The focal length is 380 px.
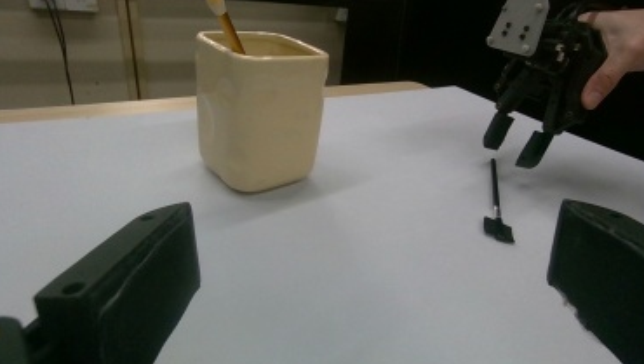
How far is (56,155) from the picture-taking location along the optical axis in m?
0.324

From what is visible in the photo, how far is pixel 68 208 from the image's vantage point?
268 mm

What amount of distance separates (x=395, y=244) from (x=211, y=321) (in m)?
0.140

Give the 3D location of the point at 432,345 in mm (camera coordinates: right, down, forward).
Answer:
(62, 91, 205)

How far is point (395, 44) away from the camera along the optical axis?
1513mm

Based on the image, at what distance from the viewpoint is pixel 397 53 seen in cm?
154.2

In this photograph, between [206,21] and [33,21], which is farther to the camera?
[206,21]

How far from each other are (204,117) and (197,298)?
0.494 ft

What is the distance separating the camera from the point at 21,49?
3.793 feet

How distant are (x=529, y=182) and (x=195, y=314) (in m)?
0.361

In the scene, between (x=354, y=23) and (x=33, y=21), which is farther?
(x=354, y=23)

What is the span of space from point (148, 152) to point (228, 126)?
0.115 meters

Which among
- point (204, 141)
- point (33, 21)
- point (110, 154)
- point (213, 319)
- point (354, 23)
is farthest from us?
point (354, 23)

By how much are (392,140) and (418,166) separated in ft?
0.205

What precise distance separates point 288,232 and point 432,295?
0.109 m

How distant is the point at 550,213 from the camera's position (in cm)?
34.8

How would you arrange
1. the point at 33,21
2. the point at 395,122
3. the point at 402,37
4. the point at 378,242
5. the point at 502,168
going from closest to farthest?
the point at 378,242 → the point at 502,168 → the point at 395,122 → the point at 33,21 → the point at 402,37

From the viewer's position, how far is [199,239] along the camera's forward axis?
0.841 ft

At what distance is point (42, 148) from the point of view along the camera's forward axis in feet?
1.084

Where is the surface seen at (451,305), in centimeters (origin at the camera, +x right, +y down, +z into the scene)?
(8.2, 7.8, 23.2)

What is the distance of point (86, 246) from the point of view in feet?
0.782

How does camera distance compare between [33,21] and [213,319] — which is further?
[33,21]

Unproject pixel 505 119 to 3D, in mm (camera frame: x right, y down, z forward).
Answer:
(200, -68, 403)
